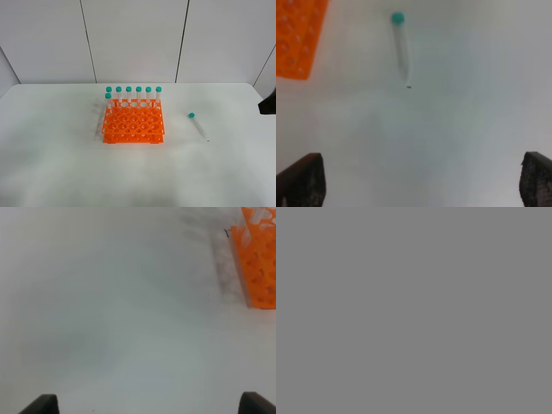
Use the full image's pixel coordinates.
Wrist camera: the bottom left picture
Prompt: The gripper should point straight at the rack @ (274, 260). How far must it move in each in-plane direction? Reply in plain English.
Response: Move 18.8 centimeters to the right and 2.9 centimeters up to align with the rack @ (274, 260).

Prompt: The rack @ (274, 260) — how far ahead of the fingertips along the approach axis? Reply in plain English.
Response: 27.7 centimeters from the fingertips.

